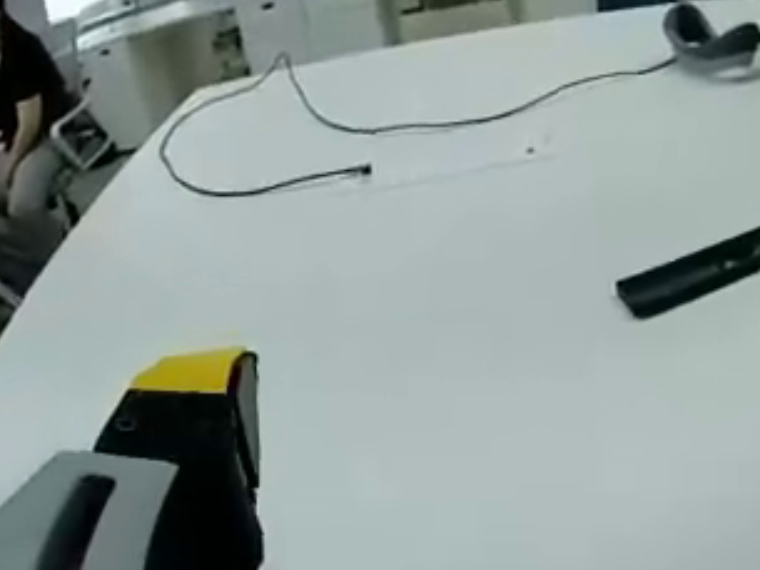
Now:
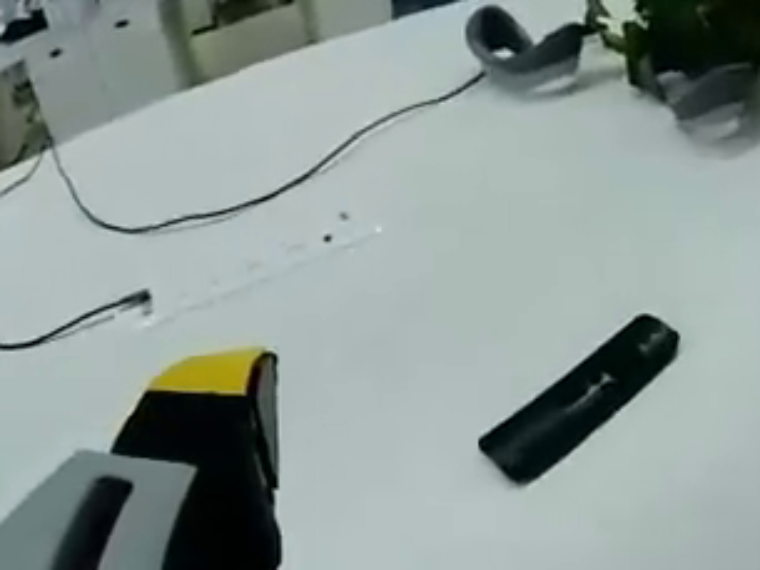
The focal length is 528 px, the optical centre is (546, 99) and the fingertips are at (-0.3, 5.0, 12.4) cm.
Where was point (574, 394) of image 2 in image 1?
[696, 267]
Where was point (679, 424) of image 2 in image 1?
out of view
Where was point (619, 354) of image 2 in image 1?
[737, 249]
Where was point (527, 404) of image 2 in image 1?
[659, 266]
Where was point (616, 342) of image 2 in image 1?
[737, 240]
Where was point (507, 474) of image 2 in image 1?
[631, 309]
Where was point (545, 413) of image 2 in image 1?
[671, 275]
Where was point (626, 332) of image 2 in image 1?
[746, 236]
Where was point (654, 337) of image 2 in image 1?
out of view
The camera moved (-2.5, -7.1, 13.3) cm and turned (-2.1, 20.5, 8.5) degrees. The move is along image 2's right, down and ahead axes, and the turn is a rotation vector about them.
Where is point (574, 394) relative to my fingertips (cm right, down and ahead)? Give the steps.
Match in image 1: (696, 267)
Lens distortion: too large to triangulate
Depth ≈ 28.8 cm
Right of the camera ≈ 1.7 cm
Down from the camera ≈ 18.1 cm
From the fingertips = (right, down, depth) − fingertips = (1.7, 18.1, 28.8) − (-0.3, 5.0, 12.4) = (2.0, 13.1, 16.4) cm
If I closed now, would that point be between the fingertips? no
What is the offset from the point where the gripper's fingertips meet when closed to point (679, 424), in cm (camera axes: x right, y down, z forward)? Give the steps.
Match in image 1: out of view, so can't triangulate
Depth ≈ 27.0 cm
Right of the camera ≈ 8.1 cm
Down from the camera ≈ 19.8 cm
From the fingertips = (right, down, depth) − fingertips = (8.1, 19.8, 27.0) − (-0.3, 5.0, 12.4) = (8.4, 14.8, 14.6) cm
If I closed now, would that point be between the fingertips? no
